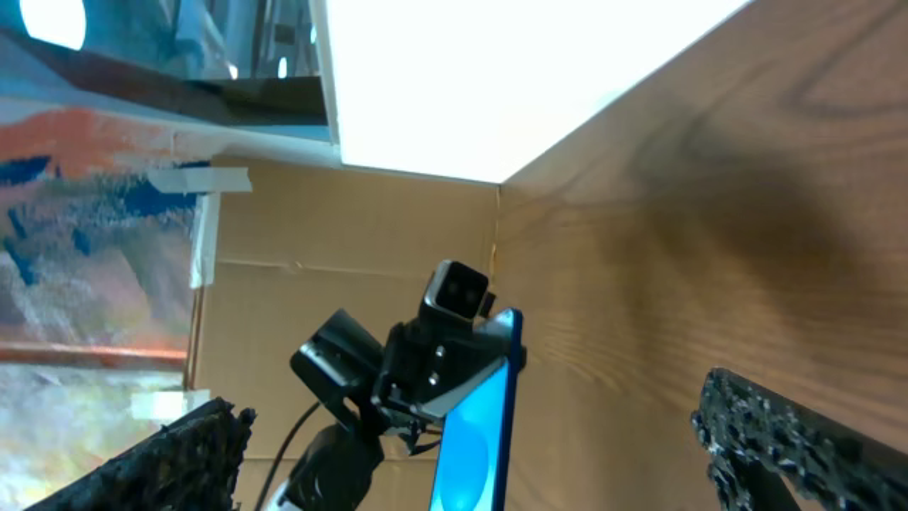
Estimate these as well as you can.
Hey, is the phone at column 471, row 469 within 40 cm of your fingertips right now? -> Yes
